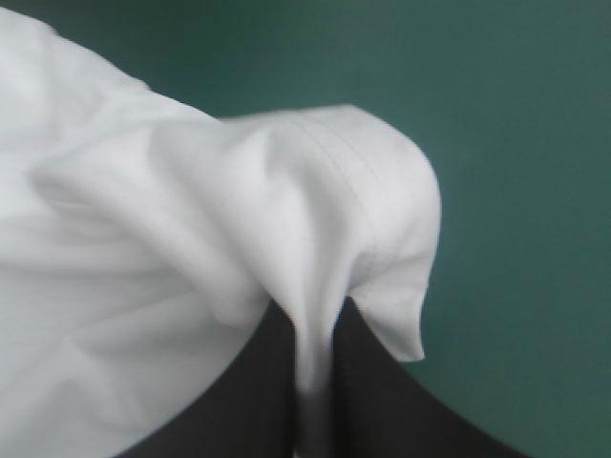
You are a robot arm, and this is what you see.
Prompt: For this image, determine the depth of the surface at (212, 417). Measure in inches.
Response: Approximately 2.7 inches

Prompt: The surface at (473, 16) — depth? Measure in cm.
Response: Approximately 19.3 centimetres

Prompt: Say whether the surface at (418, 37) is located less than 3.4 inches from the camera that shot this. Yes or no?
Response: No

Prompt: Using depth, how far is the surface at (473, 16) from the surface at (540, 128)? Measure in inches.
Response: Approximately 2.1 inches

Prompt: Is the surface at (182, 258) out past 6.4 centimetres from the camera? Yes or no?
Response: Yes

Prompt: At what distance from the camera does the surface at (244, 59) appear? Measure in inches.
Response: Approximately 7.7 inches

